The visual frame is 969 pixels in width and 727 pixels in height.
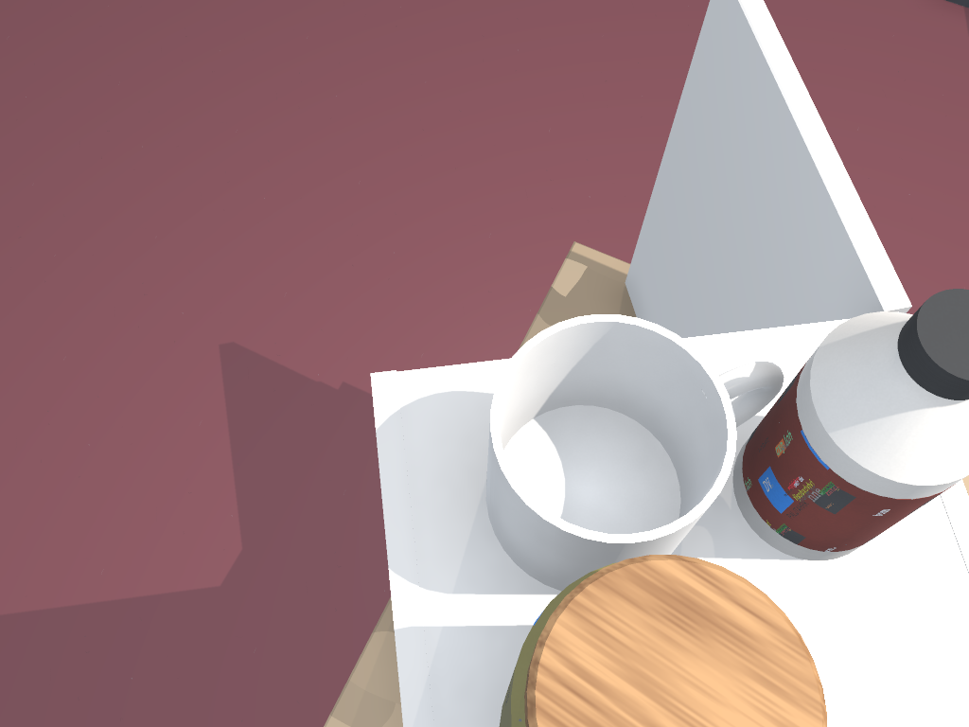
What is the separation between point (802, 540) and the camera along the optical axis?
35.8 cm

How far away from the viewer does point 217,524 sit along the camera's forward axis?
143.3 cm

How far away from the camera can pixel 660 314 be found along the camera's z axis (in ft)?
2.50

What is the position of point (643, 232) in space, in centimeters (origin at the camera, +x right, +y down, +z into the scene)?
(13.1, -10.9, 76.4)

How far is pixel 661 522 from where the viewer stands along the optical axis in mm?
378

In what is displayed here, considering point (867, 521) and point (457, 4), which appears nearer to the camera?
point (867, 521)

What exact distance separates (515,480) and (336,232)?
142.0cm

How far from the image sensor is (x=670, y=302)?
730mm

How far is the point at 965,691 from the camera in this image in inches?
14.00

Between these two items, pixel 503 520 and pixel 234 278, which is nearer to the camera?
pixel 503 520

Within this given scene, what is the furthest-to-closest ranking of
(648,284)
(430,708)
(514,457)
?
(648,284) → (514,457) → (430,708)

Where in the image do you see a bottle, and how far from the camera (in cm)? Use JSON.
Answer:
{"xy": [862, 432], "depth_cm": 28.8}

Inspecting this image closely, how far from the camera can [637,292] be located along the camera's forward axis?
2.670 ft

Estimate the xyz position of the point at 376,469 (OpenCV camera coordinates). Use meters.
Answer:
(-0.173, 0.170, 1.476)

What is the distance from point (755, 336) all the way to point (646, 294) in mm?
369

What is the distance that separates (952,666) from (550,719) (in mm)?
212

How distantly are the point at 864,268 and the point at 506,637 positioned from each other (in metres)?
0.24

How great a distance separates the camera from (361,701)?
68.8cm
